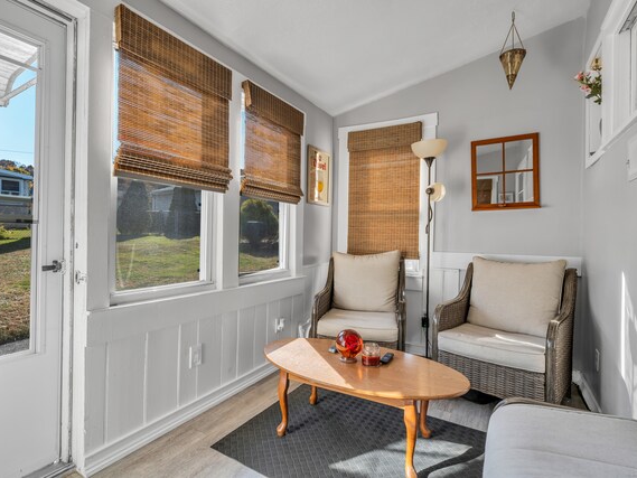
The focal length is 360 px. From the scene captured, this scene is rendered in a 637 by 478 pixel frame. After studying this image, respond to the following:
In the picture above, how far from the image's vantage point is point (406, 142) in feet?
11.2

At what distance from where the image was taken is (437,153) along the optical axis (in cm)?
298

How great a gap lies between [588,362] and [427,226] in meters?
1.51

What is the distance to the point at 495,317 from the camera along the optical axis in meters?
2.67

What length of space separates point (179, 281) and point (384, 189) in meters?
2.17

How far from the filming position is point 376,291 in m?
3.10

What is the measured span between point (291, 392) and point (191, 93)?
2.10m

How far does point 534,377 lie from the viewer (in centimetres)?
216

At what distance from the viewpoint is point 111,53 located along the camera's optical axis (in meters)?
1.70

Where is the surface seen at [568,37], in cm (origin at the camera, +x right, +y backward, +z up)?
(196, -286, 159)

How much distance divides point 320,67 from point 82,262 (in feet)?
7.38

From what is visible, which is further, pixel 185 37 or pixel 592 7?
pixel 592 7

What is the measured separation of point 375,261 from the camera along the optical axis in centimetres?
319

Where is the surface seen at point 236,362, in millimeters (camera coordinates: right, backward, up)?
(-581, -2509, -873)

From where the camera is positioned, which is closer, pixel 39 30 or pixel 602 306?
pixel 39 30

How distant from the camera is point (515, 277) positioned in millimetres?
2680

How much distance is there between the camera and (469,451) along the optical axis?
6.09 feet

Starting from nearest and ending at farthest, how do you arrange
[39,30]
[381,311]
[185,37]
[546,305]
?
1. [39,30]
2. [185,37]
3. [546,305]
4. [381,311]

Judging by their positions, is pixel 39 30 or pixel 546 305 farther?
pixel 546 305

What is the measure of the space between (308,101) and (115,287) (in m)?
2.39

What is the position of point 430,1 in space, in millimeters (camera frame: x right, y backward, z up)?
(723, -2323, 1536)

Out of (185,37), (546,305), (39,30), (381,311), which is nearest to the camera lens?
(39,30)

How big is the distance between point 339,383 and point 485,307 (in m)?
1.61
